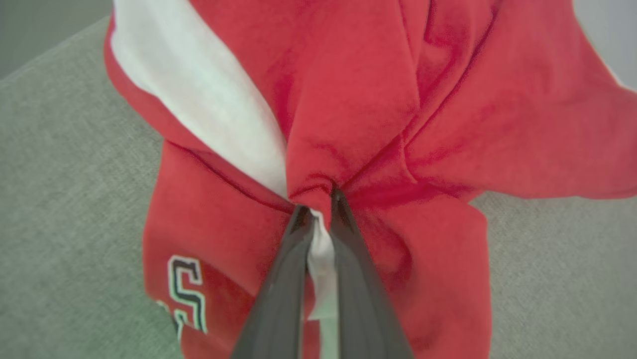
Can you tell if the point at <66, 51> is closer to the camera than the point at <502, 249>?
Answer: Yes
Checking: how far is the point at <503, 321> from my camera right now? Report lengths in cm. Answer in a sentence.
Answer: The point at <503, 321> has a depth from the camera of 11.8 centimeters.
Camera-wise, the point at <526, 334> or the point at <52, 227>, which is closer? Answer in a sentence.
Answer: The nearer to the camera, of the point at <526, 334> and the point at <52, 227>, is the point at <52, 227>.
If I'm looking through this camera, how far away is the point at <59, 145>? Report lengths in cm. Answer in a sentence.
Answer: From the lens, the point at <59, 145> is about 8.6 centimeters away.
What's the depth of the point at <64, 52> in this frame? Report lengths in cm. Answer in a sentence.
Answer: Seen from the camera, the point at <64, 52> lies at a depth of 9.3 centimeters.
Give an estimate of the distance between the point at <526, 334> and the point at <502, 249>. Report lengths in cm. Answer in a sentence.
Answer: The direct distance between the point at <526, 334> and the point at <502, 249> works out to 5.0 centimeters.
